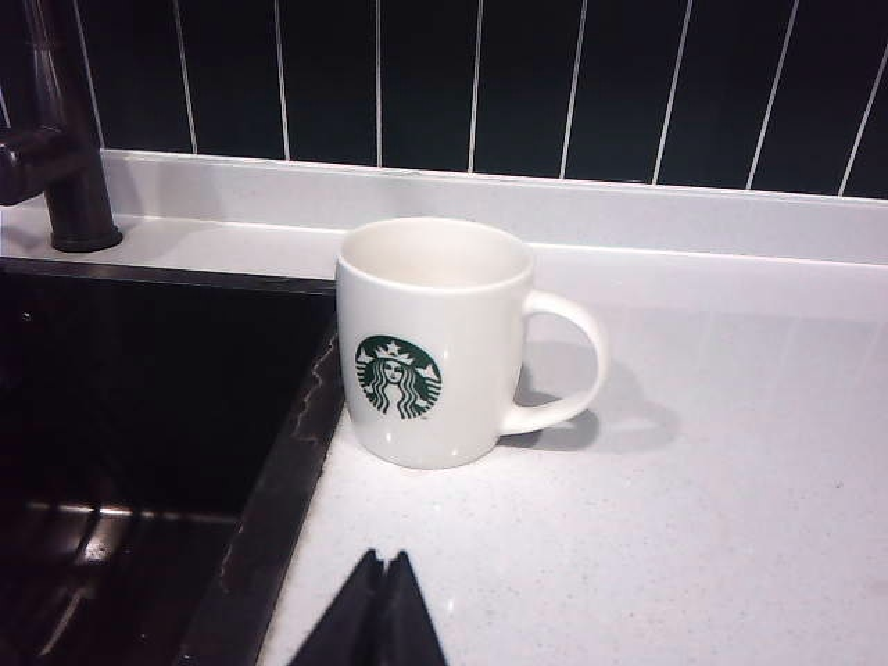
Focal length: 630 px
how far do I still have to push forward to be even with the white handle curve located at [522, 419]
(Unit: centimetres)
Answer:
16.3 centimetres
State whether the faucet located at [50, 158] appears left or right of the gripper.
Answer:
left
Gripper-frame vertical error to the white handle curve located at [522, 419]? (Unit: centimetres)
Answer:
10.4 centimetres down
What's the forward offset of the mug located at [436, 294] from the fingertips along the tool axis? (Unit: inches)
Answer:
5.8 inches
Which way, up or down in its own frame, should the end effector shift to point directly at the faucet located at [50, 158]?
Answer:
down
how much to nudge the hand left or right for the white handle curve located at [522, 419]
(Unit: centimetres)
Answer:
3.8 centimetres to the right
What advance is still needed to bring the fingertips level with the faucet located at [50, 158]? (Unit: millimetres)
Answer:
356 millimetres
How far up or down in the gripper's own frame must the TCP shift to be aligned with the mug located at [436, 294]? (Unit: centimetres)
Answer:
3.1 centimetres down
